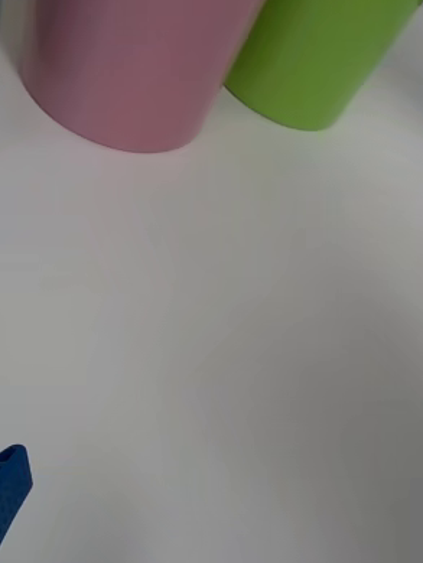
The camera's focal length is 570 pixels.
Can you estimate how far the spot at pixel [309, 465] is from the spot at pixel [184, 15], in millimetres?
Roughly 275 mm

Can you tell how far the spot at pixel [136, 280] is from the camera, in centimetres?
Roughly 34.9 cm

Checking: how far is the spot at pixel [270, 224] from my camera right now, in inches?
Roughly 17.0 in

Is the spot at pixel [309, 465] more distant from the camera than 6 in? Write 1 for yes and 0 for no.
1

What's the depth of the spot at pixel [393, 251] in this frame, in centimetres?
Roughly 47.6 cm

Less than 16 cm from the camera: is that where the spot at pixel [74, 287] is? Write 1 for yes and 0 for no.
0

